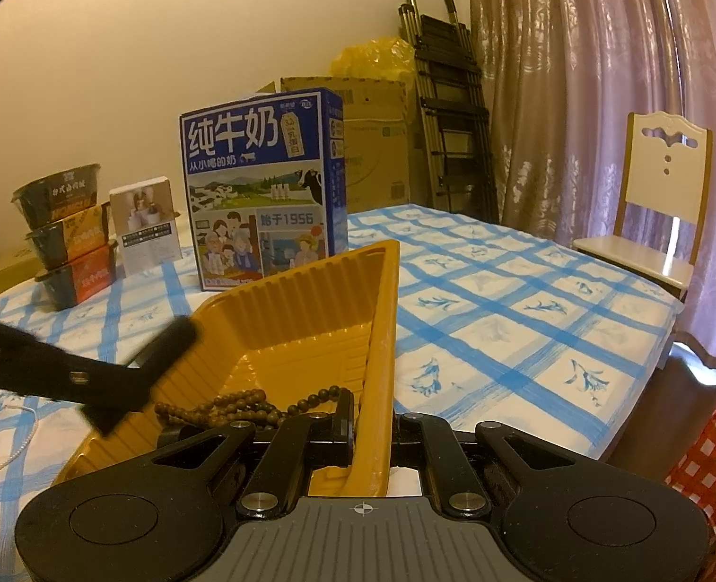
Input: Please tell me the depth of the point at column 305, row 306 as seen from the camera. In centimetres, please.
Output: 33.3 cm.
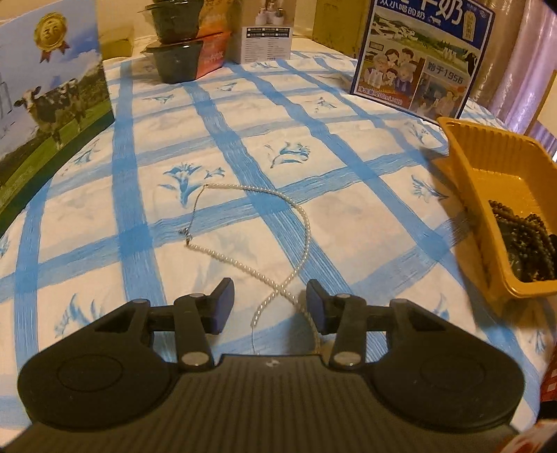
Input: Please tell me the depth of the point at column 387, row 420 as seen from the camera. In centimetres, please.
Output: 3.7 cm.
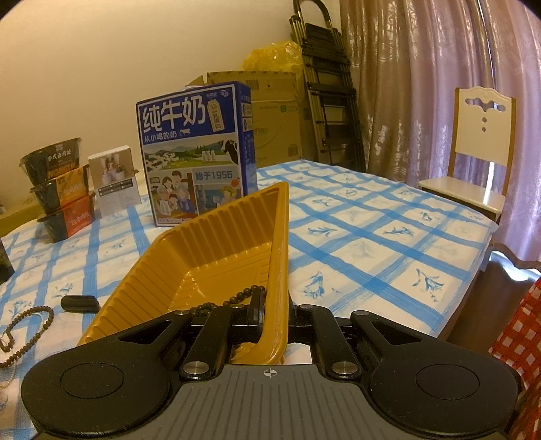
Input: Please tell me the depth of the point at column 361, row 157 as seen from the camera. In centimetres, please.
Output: 176.3 cm.
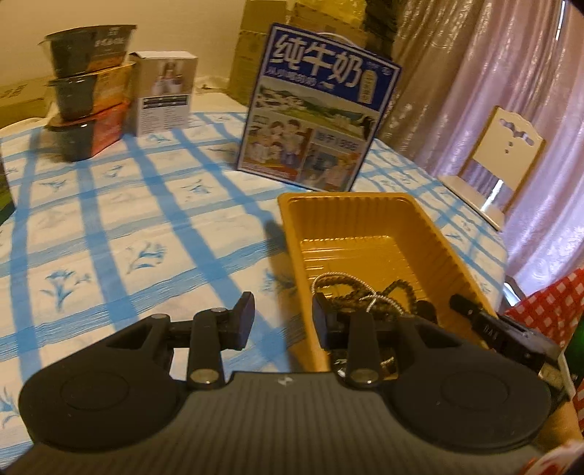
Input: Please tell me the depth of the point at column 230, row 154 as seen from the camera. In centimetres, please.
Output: 54.3 cm.
